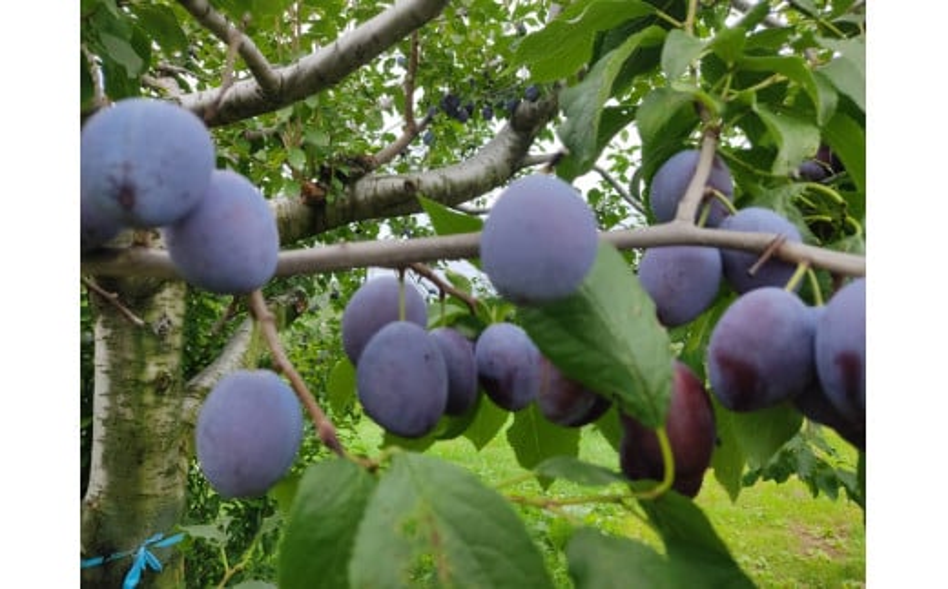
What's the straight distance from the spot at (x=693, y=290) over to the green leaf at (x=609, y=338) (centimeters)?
6.8 cm
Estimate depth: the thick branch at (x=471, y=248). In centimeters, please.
46.4 cm
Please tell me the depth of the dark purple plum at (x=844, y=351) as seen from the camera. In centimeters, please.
42.9 cm
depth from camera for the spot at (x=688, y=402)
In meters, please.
0.469 m
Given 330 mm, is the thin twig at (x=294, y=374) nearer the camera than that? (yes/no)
No
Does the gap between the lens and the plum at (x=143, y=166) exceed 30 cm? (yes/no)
Yes
